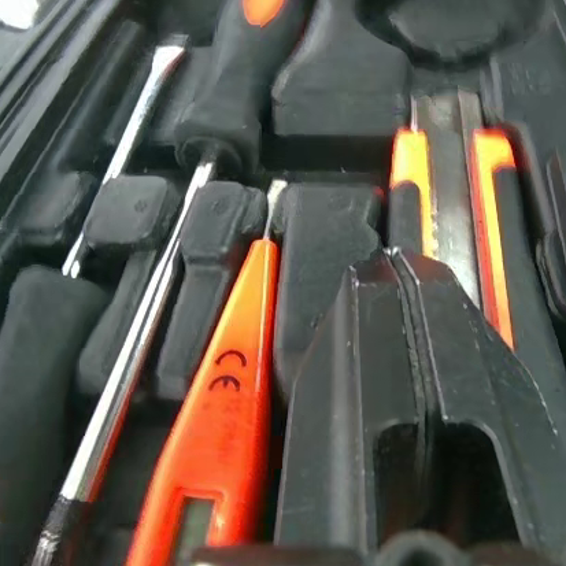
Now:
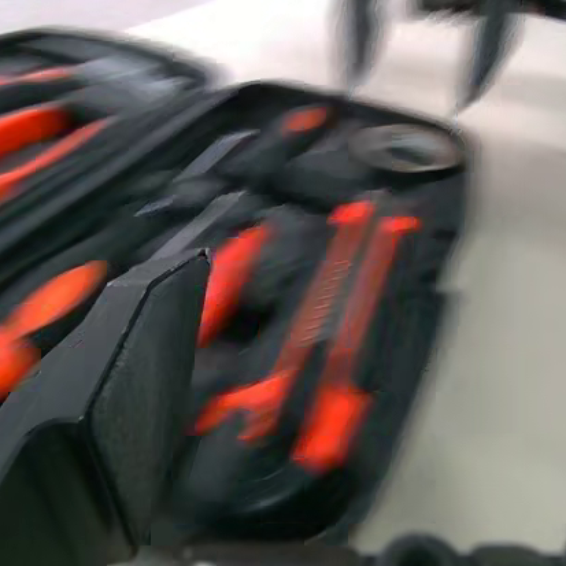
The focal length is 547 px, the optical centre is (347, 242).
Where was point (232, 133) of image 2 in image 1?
[159, 55]
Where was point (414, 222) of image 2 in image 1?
[513, 139]
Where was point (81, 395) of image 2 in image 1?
on the gripper
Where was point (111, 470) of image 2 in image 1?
on the gripper
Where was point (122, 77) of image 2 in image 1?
out of view
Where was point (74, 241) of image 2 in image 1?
out of view
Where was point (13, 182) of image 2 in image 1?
out of view
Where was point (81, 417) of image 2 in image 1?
on the gripper
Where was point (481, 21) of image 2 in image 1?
out of view
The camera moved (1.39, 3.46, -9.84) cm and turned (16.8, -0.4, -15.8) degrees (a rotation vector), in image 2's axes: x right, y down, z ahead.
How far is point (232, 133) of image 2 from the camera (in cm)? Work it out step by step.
In image 1: (159, 55)
Lens distortion: small
Without the rotation = (159, 55) rotated by (-16.8, 0.4, 15.8) degrees = (208, 181)
Parallax in y = 181 - 133 = 48 px
Pixels from centre = 181 - 242 = -61 px
Depth = (focal length * move down - pixels from centre * move ahead) / parallax = (547 * 3.46 - (-61) * (-9.84)) / 48 = (1892.62 - 600.24) / 48 = 1292.38 / 48 = 26.9 cm
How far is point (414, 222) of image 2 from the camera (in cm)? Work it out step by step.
In image 1: (513, 139)
Lens distortion: small
Without the rotation = (513, 139) rotated by (-16.8, 0.4, 15.8) degrees = (517, 349)
Parallax in y = 349 - 222 = 127 px
Pixels from centre = 349 - 242 = 107 px
Depth = (focal length * move down - pixels from centre * move ahead) / parallax = (547 * 3.46 - 107 * (-9.84)) / 127 = (1892.62 - (-1052.88)) / 127 = 2945.5 / 127 = 23.2 cm
